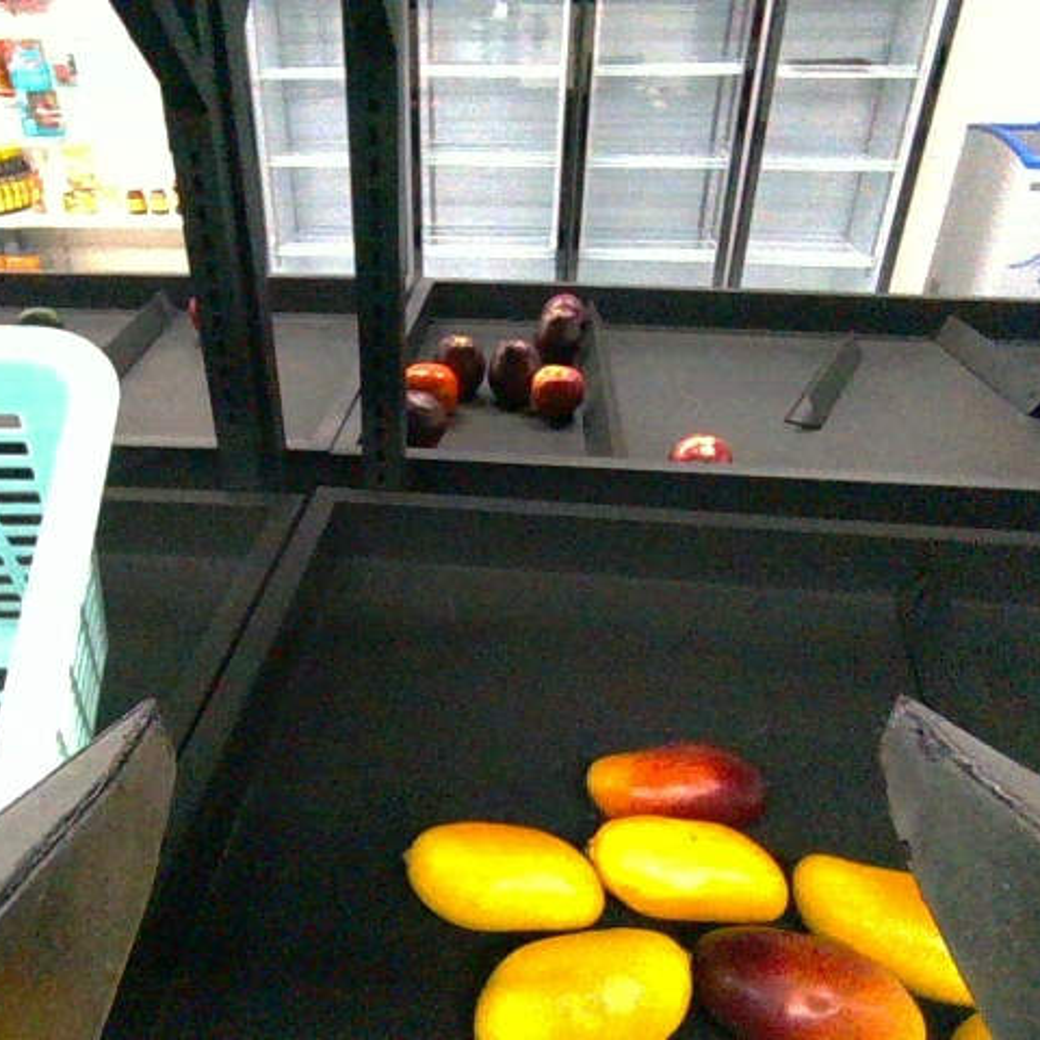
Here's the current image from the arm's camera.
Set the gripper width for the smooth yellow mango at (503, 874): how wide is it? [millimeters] About 64 mm
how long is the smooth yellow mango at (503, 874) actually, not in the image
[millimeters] About 117 mm
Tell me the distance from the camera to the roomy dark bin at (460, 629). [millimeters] About 793 mm
